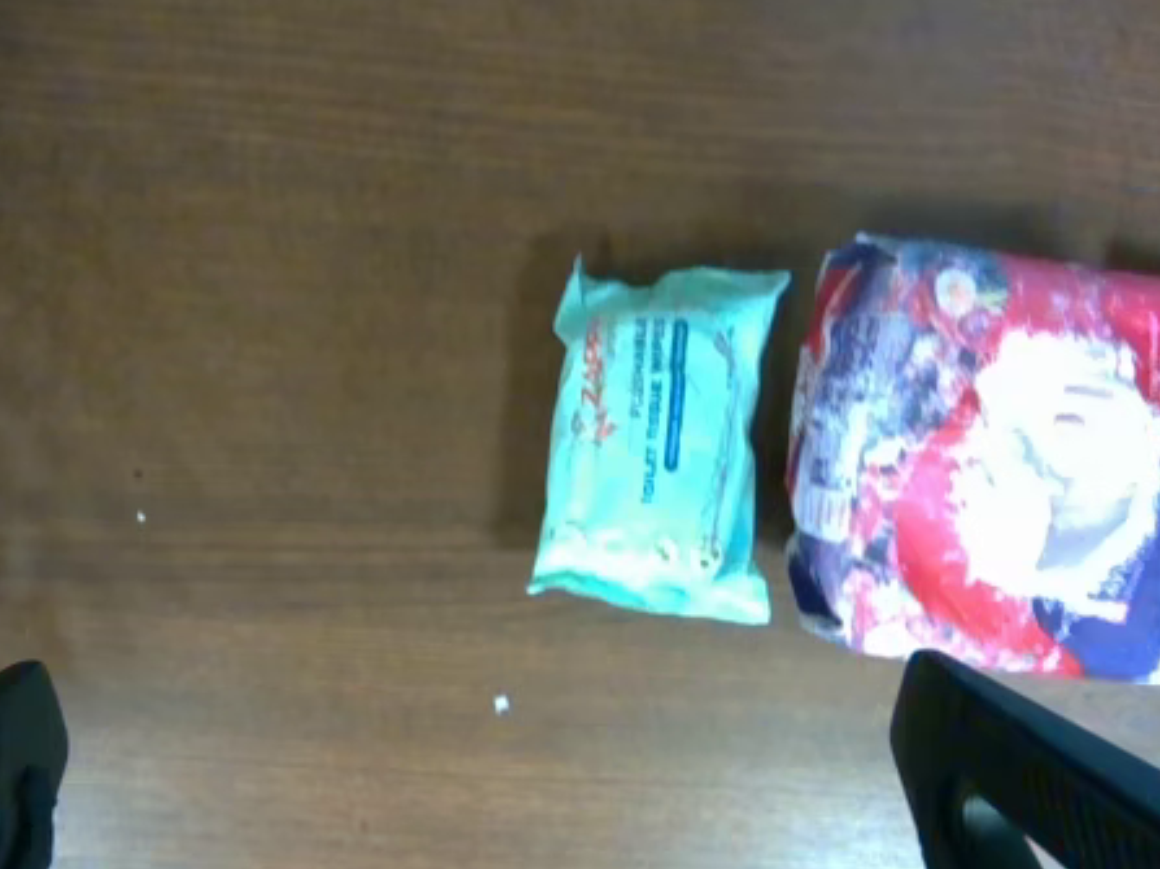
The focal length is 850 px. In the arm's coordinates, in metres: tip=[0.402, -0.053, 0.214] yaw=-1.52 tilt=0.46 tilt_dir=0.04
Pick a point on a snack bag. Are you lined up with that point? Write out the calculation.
Snack bag: pixel (647, 533)
Where the gripper would land: (478, 498)
Error right in the picture: about 0.056 m
Error up in the picture: about -0.007 m
Picture right, in the arm's axes = (cos(yaw), sin(yaw)) = (cos(-1.52), sin(-1.52)) = (0.051, -0.999)
Picture up, in the arm's axes = (-sin(yaw), cos(yaw)) = (0.999, 0.051)
Move = error right * picture right + error up * picture up = 0.056 * (0.051, -0.999) + (-0.007) * (0.999, 0.051) = (-0.004, -0.056) m
Goal = tip + move = (0.402, -0.053) + (-0.004, -0.056) = (0.398, -0.109) m
Length of the move = sqrt((-0.004)^2 + (-0.056)^2) = 0.056 m
Lined up (within 0.02 m)? 0.056 >= 0.02, so no
